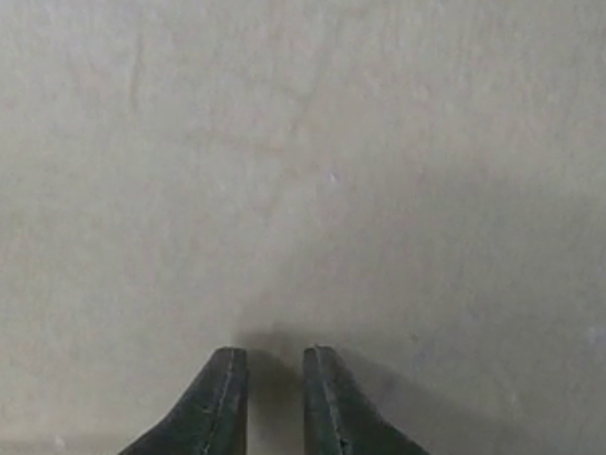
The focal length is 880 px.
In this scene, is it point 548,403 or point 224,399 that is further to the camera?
point 548,403

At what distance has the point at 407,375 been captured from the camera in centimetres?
15.1

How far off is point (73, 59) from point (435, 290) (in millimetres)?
70

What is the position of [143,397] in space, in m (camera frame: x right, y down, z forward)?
(-0.029, 0.031, 0.156)

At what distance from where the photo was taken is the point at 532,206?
14.1 centimetres

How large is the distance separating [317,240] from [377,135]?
20 mm

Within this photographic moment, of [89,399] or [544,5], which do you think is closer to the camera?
[544,5]

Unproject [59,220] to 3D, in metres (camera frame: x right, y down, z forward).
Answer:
(-0.042, -0.001, 0.148)

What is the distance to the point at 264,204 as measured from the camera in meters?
0.14

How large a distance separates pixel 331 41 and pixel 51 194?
2.09 inches

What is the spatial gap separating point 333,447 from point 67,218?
2.84 inches

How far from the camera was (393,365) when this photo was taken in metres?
0.15

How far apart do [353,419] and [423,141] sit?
5.2 cm

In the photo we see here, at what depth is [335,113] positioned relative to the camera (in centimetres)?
14.0

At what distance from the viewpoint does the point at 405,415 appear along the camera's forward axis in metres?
0.15

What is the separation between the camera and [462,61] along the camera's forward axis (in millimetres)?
136

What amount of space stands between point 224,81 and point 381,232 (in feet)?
0.12

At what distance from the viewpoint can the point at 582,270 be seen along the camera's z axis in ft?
0.47

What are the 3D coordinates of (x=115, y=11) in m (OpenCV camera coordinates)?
(-0.029, -0.034, 0.138)

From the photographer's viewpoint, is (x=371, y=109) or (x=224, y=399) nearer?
(x=224, y=399)

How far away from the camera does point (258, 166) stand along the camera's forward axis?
14.3 cm
